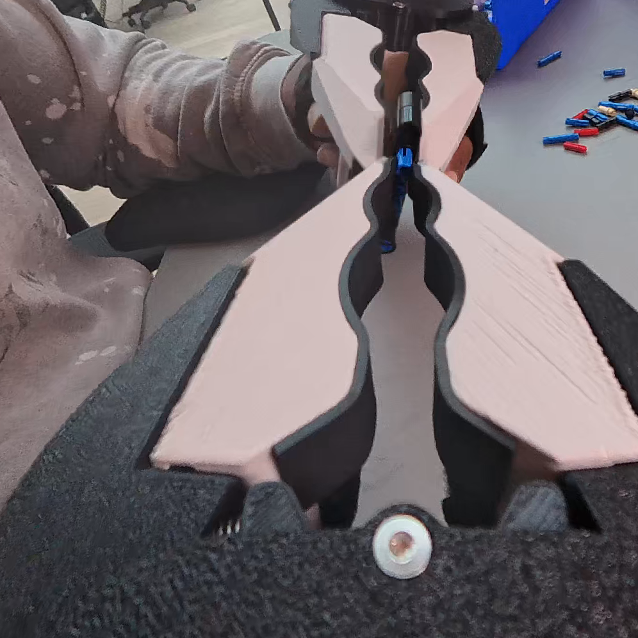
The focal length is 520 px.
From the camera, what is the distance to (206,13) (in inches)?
153.90

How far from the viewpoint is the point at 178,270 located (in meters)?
0.376

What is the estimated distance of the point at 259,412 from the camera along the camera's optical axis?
0.247 ft

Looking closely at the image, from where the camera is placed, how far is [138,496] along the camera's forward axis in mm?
69

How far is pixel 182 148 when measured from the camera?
1.281 feet

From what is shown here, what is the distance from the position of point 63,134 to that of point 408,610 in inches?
16.48

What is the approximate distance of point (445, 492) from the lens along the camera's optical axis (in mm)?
208

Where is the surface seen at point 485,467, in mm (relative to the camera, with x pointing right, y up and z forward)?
(24, -20, 74)

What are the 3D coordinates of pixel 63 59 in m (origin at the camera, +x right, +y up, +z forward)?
(-0.178, 0.187, 0.370)

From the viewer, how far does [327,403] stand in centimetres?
7.5

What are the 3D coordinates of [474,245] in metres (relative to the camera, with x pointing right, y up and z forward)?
(0.031, 0.015, 0.096)

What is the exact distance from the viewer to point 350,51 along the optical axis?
183mm

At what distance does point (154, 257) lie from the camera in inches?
16.58
